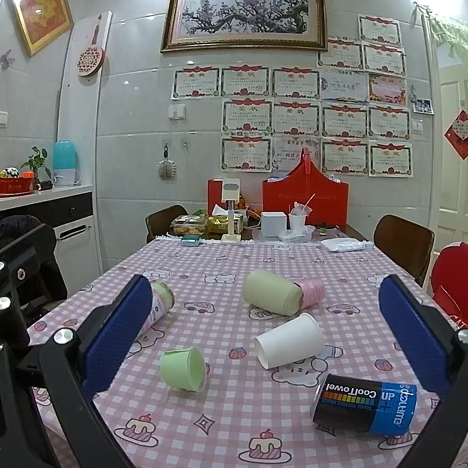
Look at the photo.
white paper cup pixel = [289, 340]
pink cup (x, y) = [311, 290]
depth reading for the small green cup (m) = 0.291
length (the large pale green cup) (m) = 0.122
